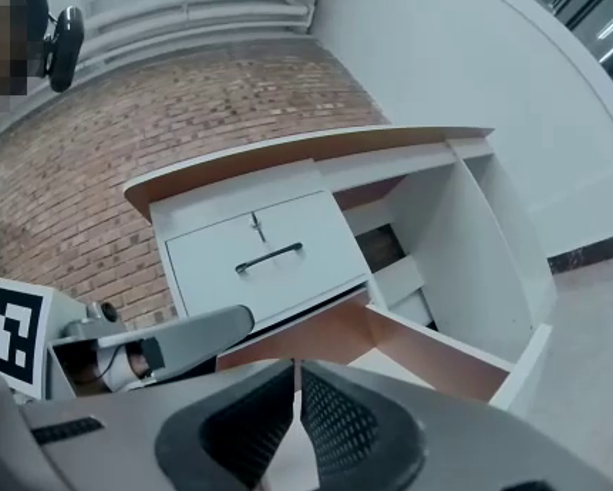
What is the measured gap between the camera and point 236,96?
1153mm

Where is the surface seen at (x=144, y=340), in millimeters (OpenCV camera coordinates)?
(-96, 56, 101)

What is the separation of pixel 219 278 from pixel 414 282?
840 mm

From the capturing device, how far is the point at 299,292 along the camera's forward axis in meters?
0.340

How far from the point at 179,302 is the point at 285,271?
0.570 ft

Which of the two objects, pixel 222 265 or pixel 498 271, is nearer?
pixel 222 265

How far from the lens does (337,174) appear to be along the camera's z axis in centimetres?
45.3

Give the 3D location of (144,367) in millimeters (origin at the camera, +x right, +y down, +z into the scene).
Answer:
(-99, 74, 100)

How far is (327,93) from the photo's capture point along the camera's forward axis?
1.348 meters

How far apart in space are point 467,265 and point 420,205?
289 mm

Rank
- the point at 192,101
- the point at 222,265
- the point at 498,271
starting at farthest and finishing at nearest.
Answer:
1. the point at 192,101
2. the point at 498,271
3. the point at 222,265

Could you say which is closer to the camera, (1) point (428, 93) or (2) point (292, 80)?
(1) point (428, 93)

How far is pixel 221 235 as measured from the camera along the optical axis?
0.339 m

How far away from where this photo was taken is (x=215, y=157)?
31.2 cm

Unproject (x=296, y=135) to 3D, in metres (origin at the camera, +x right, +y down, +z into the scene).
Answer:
(-0.017, -0.196, 0.361)

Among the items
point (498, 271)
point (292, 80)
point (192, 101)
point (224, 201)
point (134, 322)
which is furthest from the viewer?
point (292, 80)

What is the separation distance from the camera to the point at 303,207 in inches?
15.35

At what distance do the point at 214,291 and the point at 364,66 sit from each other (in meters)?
1.913

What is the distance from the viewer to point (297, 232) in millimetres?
372

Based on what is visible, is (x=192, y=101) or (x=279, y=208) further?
(x=192, y=101)

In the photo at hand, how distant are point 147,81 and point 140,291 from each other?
1.416m

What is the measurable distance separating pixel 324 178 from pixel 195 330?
1.277 ft

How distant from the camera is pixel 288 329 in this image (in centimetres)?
33.2
